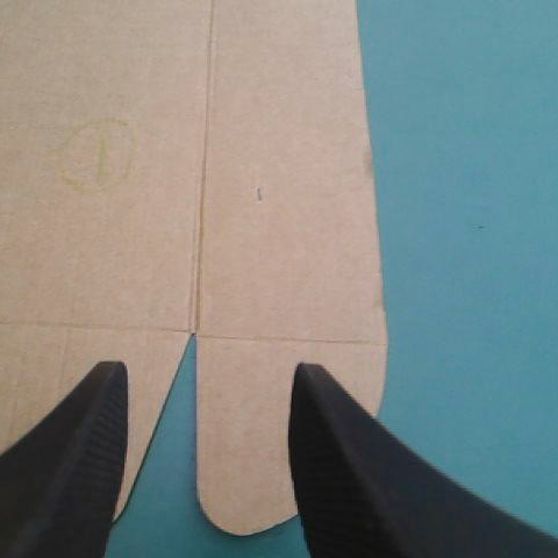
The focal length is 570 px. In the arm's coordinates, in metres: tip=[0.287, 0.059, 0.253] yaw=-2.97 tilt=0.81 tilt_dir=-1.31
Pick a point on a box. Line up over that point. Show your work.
Box: pixel (179, 173)
Spot straight below the gripper: (231, 472)
Gap right in the picture ≈ -0.031 m
Gap up in the picture ≈ 0.168 m
Picture right, in the arm's axes = (cos(yaw), sin(yaw)) = (cos(-2.97), sin(-2.97)) = (-0.985, -0.171)
Picture up, in the arm's axes = (-sin(yaw), cos(yaw)) = (0.171, -0.985)
Move = gap right · picture right + gap up · picture up = -0.031 · (-0.985, -0.171) + 0.168 · (0.171, -0.985) = (0.059, -0.160) m
New position = tip + move = (0.287, 0.059) + (0.059, -0.160) = (0.346, -0.101) m
Distance to move = √(0.059² + (-0.160)²) = 0.171 m
Lined up before moving (within 0.02 m)? 0.171 ≥ 0.02, so no
